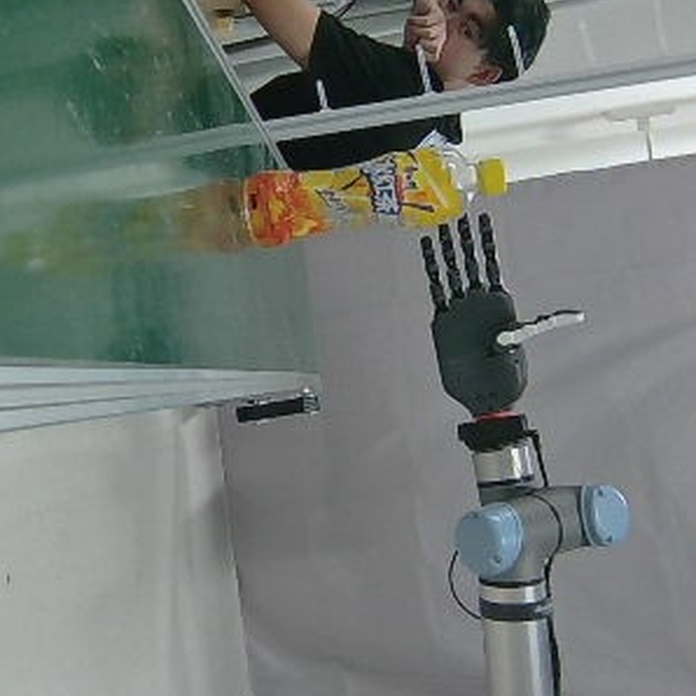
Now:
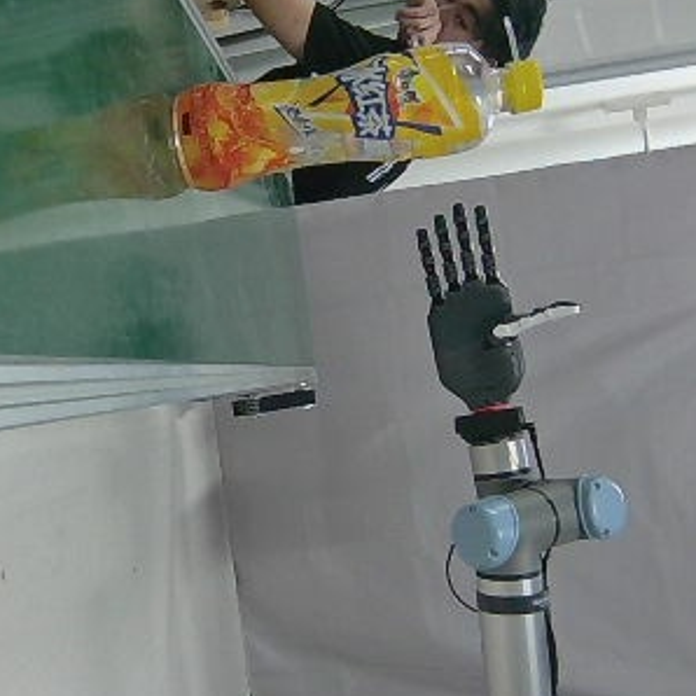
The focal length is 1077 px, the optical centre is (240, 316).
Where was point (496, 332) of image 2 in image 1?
[500, 340]
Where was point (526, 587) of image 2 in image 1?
[529, 594]
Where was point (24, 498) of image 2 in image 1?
[29, 502]
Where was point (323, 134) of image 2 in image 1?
moved
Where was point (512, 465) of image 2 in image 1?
[515, 473]
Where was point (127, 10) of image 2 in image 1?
[137, 20]
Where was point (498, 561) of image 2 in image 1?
[501, 568]
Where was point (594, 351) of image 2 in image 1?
[597, 359]
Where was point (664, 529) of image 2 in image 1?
[667, 537]
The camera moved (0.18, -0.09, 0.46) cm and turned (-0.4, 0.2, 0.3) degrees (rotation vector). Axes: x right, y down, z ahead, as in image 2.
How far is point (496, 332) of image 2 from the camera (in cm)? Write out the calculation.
Match in image 1: (500, 340)
Lens distortion: small
With the camera's turn undone = (500, 340) rotated by (0.4, -0.2, -0.3) degrees = (496, 331)
Shift in y = 331 - 332 = -1 px, too small to triangulate
Depth: about 130.3 cm
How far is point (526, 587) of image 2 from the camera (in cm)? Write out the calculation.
Match in image 1: (529, 594)
Lens distortion: small
With the camera's turn undone = (529, 594) rotated by (0.4, -0.2, -0.3) degrees = (526, 584)
Shift in y = 584 - 587 = -3 px, too small to triangulate
Depth: about 121.2 cm
